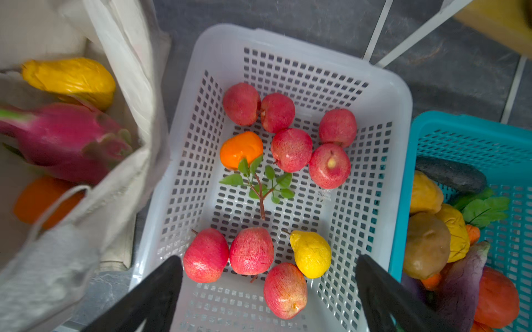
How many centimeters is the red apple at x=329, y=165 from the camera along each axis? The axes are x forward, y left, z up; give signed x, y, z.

(26.2, -8.6, -0.7)

